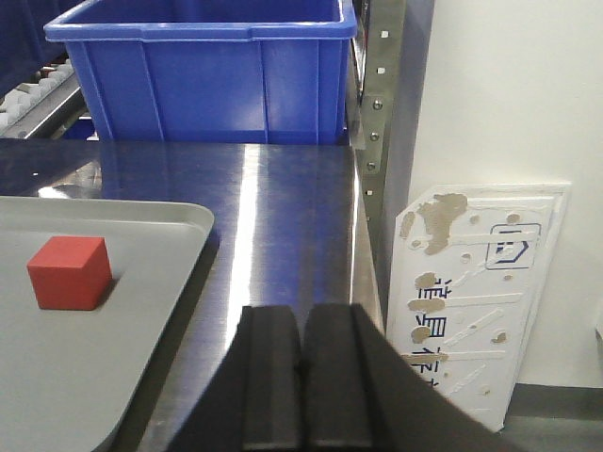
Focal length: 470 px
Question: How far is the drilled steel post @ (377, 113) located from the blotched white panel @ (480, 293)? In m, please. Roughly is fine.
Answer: 0.45

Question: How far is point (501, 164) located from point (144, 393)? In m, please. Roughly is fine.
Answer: 0.72

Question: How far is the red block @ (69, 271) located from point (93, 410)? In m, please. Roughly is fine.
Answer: 0.09

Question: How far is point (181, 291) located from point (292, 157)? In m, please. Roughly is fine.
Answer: 0.27

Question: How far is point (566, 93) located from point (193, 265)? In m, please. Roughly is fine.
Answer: 0.68

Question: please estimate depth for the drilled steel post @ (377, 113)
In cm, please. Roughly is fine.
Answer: 69

